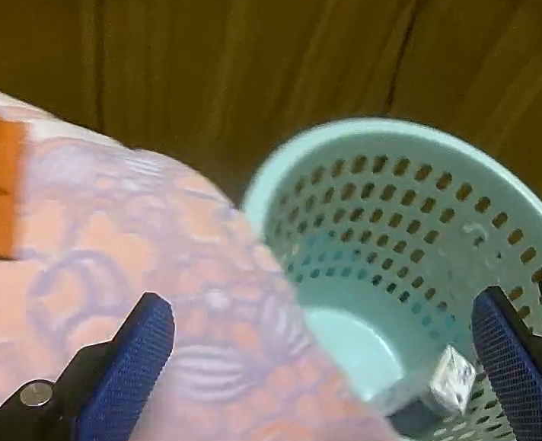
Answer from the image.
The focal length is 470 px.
**Question:** ok so the spot at pixel (167, 241) and the spot at pixel (415, 280), which one is further away from the camera in this shot
**Answer:** the spot at pixel (415, 280)

**Question:** ok so the spot at pixel (68, 125) and the pink patterned cloth at (188, 282), which one is further away from the camera in this shot
**Answer:** the spot at pixel (68, 125)

**Question:** ok so the spot at pixel (160, 168) and the spot at pixel (358, 19), which one is further away from the camera in this shot
**Answer:** the spot at pixel (358, 19)

**Question:** ok so the spot at pixel (496, 50) and the spot at pixel (339, 391), which one is further away from the camera in this shot
**Answer:** the spot at pixel (496, 50)

**Question:** Next, the distance between the pink patterned cloth at (188, 282) and the spot at pixel (496, 50).
**Answer:** approximately 21.1 in

**Question:** Estimate, in the real 3D scene, the distance from the spot at pixel (160, 168) to the spot at pixel (339, 391).
**Answer:** approximately 5.5 in

